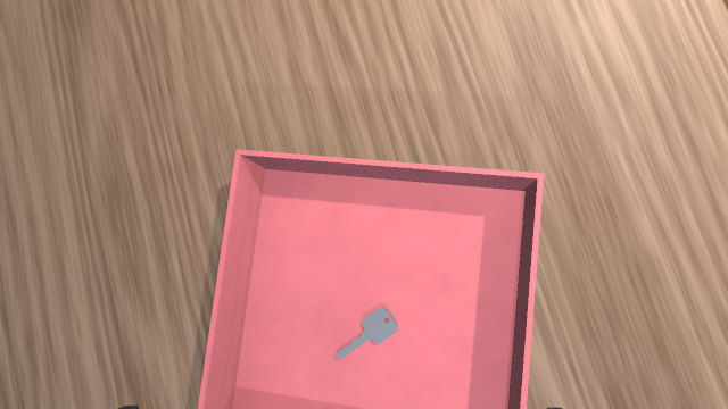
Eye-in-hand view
> What's the camera depth reading for the key at pixel 372,331? No need to be exact.
Its depth is about 39 cm.
> Please tell me whether the bin at pixel 360,261 or the spot at 139,32 is farther from the camera.
It would be the spot at 139,32.
> What is the distance between the camera and the spot at 473,257? No need to be exact.
It's 39 cm away.
> At what distance from the camera does the spot at 369,169 appear? No need to be exact.
37 cm.
> Okay, the spot at 348,345 versus the spot at 55,214: which one's closer to the camera?
The spot at 348,345 is closest.
